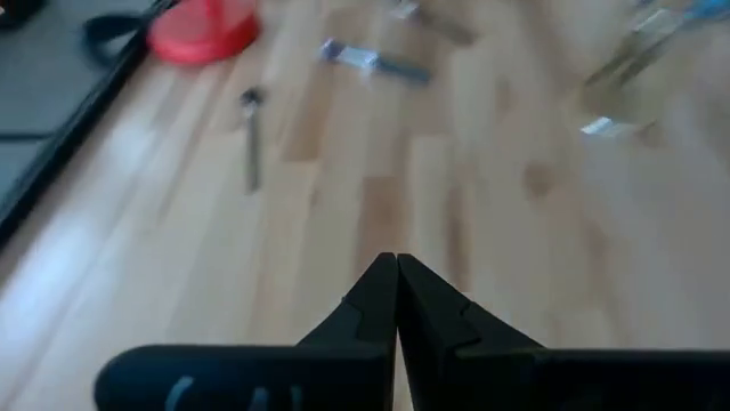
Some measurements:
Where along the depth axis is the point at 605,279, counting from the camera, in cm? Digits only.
25.6

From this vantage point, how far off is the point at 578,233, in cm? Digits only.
27.9

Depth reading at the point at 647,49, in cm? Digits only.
28.2

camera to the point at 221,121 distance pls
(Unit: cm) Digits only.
40.6

